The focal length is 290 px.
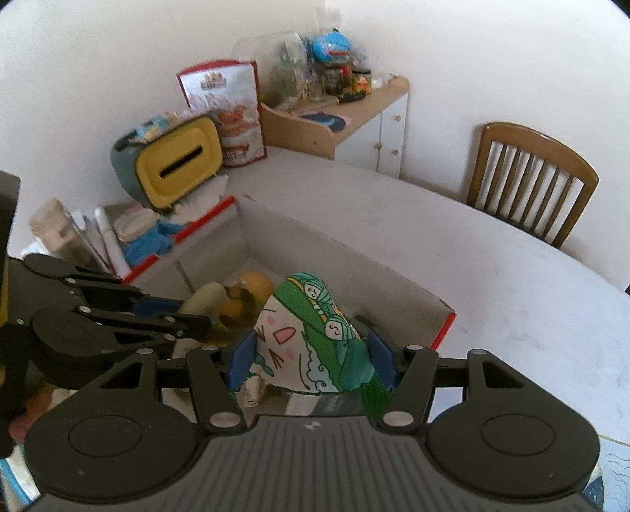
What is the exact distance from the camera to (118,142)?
0.439m

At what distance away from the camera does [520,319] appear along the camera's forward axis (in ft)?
1.017

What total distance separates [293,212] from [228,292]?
0.210 meters

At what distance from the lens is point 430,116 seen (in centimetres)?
91.8

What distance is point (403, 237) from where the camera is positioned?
0.416 m

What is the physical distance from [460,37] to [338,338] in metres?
1.029

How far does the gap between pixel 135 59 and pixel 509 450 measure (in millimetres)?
712

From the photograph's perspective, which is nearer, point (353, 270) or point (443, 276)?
point (353, 270)

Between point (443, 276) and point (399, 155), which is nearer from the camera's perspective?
point (443, 276)

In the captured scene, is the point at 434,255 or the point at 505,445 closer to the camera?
the point at 505,445

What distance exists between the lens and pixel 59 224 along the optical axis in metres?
0.265

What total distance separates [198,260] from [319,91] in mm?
705

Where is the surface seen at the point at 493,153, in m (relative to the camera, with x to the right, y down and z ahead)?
(0.605, -0.364, 0.793)

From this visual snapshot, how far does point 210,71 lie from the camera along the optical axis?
43.8cm

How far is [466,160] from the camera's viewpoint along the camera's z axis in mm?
950

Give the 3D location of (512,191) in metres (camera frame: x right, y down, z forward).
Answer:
(0.702, -0.250, 0.835)

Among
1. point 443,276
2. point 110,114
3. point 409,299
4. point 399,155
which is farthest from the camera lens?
point 399,155

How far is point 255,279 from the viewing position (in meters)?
0.324

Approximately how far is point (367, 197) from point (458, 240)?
0.549ft

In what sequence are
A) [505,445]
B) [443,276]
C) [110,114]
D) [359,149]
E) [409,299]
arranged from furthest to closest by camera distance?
[359,149] > [110,114] > [443,276] > [409,299] > [505,445]

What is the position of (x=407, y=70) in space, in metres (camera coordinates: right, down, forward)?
(0.339, -0.675, 0.838)

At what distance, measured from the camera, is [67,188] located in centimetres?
42.8

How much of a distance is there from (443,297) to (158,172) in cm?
47.2
